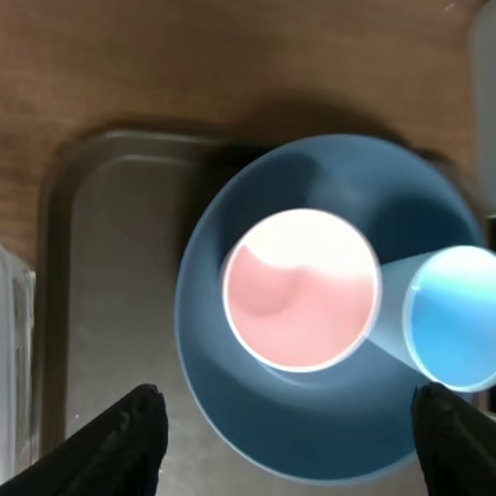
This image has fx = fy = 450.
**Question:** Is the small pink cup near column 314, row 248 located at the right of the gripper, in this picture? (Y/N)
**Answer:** Y

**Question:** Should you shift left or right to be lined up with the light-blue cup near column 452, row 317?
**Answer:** right

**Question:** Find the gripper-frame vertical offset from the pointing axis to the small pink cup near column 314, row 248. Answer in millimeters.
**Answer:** 27 mm down

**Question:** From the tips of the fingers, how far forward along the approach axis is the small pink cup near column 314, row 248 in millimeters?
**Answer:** about 133 mm

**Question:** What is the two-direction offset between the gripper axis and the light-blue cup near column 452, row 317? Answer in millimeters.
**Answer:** 102 mm right, 85 mm down

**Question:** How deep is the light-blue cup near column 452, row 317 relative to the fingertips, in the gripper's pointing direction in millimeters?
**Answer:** about 155 mm

